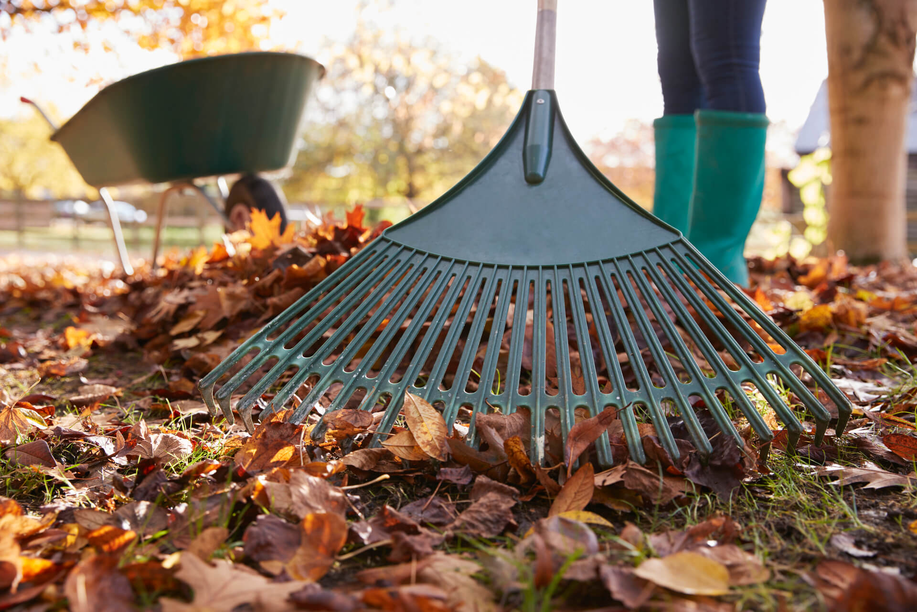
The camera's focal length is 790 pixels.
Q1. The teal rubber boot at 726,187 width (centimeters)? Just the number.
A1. 12

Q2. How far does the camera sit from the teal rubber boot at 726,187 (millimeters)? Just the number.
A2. 1380

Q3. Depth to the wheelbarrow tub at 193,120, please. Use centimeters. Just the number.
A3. 215

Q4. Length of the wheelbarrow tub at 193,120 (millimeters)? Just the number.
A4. 748

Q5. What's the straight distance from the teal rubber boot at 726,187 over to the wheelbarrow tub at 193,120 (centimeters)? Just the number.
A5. 145

